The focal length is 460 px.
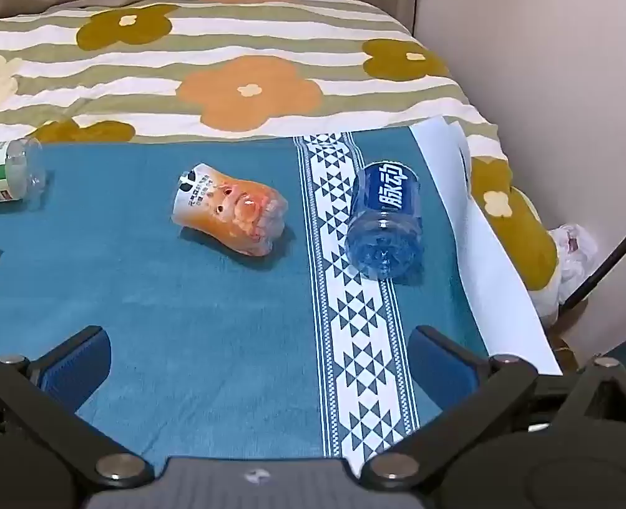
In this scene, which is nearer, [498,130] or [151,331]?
[151,331]

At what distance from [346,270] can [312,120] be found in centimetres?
51.5

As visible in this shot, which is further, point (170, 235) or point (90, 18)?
point (90, 18)

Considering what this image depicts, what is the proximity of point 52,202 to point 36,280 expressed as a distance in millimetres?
100

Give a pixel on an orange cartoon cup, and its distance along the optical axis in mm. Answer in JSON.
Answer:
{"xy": [231, 210], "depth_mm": 363}

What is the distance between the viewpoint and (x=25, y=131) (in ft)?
2.543

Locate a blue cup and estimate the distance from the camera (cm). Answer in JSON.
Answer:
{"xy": [387, 221], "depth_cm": 36.4}

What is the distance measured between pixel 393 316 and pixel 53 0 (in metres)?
1.486

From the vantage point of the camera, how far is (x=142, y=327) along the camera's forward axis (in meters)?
0.345

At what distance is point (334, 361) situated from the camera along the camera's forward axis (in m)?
0.347

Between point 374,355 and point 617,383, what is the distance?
0.281 meters

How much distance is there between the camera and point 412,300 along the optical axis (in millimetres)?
389

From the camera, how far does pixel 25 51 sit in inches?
37.53

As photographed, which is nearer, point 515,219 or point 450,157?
point 450,157

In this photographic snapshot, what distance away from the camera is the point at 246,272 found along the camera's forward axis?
0.390m

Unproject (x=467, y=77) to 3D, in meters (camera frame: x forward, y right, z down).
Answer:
(1.160, 0.432, -0.472)

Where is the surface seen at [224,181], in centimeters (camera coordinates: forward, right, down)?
(37.6, -7.3, -6.0)

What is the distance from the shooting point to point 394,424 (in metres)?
0.318

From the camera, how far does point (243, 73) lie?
0.932m
